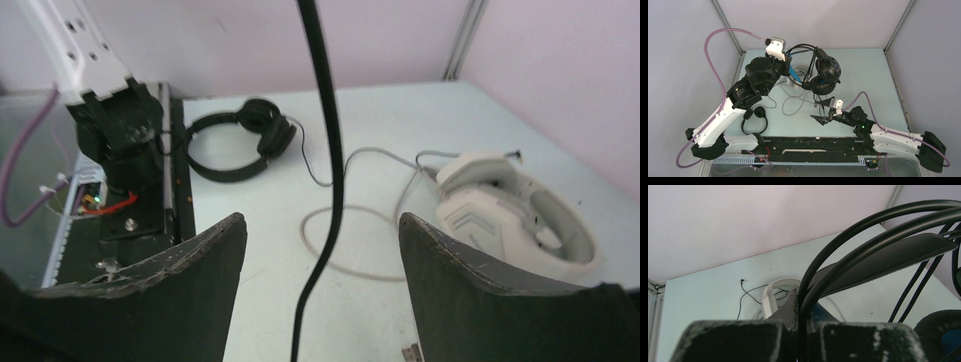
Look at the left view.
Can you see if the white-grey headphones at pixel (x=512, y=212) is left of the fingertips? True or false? false
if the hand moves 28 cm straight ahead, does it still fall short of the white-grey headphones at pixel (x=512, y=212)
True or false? false
